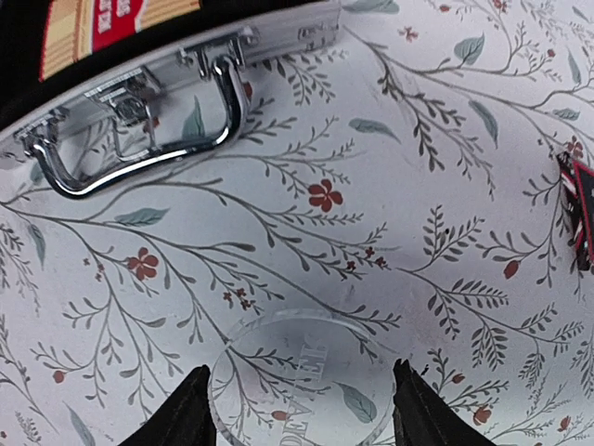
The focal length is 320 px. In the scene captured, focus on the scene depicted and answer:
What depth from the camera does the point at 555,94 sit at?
0.14m

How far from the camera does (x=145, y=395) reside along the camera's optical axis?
127 mm

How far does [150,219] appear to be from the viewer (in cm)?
13.4

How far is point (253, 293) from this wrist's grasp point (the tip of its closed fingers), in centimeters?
4.9

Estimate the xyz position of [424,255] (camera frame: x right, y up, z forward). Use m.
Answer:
(0.056, -0.015, 0.134)

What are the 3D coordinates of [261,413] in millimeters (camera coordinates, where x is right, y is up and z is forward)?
(-17, -89, 127)

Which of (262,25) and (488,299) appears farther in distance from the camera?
(488,299)

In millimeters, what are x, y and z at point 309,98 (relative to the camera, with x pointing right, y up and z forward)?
(5, 57, 140)

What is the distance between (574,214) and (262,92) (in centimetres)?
18.6

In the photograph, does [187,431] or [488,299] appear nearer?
[187,431]

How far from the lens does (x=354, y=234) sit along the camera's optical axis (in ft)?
0.44

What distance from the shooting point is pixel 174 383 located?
0.13 m

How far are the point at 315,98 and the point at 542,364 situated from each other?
7.47 inches

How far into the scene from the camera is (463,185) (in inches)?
5.38

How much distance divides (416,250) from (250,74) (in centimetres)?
11.3

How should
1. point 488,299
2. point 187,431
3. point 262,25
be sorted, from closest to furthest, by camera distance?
point 187,431 < point 262,25 < point 488,299

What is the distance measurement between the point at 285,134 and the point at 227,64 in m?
0.04

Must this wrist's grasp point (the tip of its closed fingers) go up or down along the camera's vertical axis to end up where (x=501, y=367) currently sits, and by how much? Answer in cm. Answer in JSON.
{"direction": "down", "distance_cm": 2.4}

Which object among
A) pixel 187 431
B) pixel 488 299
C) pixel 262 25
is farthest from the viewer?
pixel 488 299

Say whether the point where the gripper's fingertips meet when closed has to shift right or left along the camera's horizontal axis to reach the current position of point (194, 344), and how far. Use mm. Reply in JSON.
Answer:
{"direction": "left", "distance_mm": 48}

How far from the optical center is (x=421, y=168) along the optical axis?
137 mm

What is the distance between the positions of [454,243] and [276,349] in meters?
0.09

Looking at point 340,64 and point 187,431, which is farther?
point 340,64

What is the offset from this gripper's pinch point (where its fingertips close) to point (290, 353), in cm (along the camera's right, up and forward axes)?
(-0.5, -0.5, 3.7)

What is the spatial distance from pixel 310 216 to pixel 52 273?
13.9 cm

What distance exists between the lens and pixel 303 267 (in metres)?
0.13

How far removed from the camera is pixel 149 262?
0.436 feet
